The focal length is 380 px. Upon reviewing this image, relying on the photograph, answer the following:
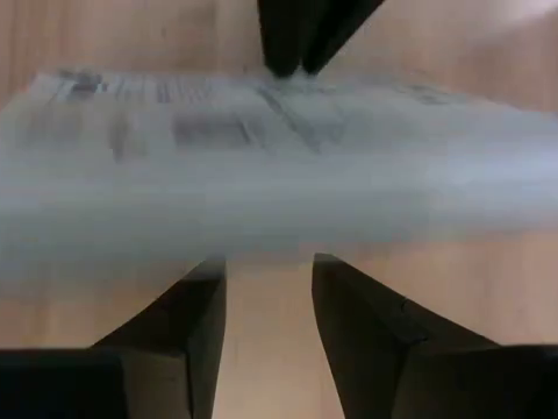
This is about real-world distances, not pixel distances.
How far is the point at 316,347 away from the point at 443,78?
4.38 inches

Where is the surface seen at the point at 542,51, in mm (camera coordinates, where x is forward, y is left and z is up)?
(168, -109, 65)

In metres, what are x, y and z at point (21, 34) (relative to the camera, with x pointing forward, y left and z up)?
(0.106, 0.078, 0.053)

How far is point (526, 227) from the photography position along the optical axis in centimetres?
15.4

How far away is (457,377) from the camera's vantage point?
5.2 centimetres

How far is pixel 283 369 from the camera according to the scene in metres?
0.121

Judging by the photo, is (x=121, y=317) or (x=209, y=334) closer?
(x=209, y=334)

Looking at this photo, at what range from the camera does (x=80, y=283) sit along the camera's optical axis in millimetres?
106

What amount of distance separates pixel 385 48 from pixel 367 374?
0.118m

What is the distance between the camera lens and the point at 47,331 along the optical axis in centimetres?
10.4

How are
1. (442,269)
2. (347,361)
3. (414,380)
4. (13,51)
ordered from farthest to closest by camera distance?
(442,269) > (13,51) > (347,361) > (414,380)

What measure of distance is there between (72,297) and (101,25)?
8.5 cm

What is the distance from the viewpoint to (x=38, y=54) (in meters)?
0.107

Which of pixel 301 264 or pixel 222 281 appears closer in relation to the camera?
pixel 222 281

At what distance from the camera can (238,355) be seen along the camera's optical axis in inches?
4.62

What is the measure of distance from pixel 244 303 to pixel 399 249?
0.190 feet

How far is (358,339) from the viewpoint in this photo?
79mm
